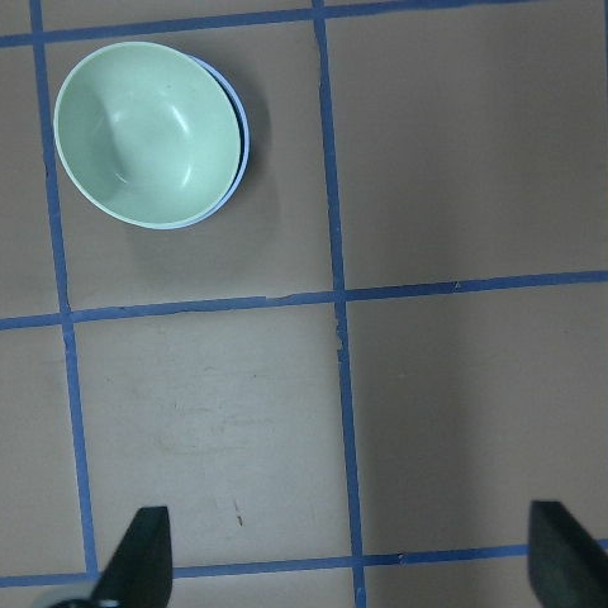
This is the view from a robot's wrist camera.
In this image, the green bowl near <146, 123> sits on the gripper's left.
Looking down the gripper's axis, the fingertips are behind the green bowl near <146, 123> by 35.1 cm.
